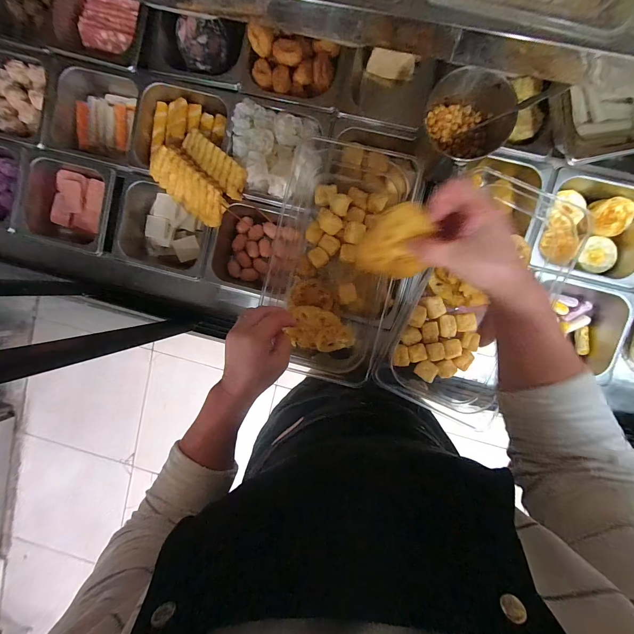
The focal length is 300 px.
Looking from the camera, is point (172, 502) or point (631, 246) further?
point (631, 246)

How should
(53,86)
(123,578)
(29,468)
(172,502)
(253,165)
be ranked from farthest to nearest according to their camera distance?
1. (29,468)
2. (53,86)
3. (253,165)
4. (172,502)
5. (123,578)

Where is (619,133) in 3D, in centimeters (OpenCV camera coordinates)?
(44.7, -27.1, 44.0)

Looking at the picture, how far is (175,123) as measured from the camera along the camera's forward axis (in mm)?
527

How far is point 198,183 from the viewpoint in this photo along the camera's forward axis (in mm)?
469

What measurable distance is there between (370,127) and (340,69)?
0.351 ft

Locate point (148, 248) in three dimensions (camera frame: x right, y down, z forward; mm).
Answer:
(-324, -133, 573)

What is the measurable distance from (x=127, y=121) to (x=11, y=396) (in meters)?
1.514

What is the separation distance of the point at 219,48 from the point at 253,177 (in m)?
0.240

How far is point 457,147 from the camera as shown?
466mm

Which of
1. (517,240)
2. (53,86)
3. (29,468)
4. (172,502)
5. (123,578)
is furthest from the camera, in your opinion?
(29,468)

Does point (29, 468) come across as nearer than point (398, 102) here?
No

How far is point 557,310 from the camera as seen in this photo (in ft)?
1.739

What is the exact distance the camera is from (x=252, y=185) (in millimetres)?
499

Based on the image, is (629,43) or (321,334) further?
(321,334)

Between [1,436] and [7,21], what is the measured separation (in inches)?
65.03

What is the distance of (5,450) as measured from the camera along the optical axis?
141.0 centimetres

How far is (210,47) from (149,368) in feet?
4.125

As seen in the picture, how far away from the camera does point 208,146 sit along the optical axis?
1.582 ft

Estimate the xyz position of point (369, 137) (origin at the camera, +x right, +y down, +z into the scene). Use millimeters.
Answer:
(86, -293, 486)

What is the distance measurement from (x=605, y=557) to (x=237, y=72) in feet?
2.388

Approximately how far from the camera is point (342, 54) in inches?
18.66

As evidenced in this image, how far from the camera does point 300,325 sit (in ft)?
1.587
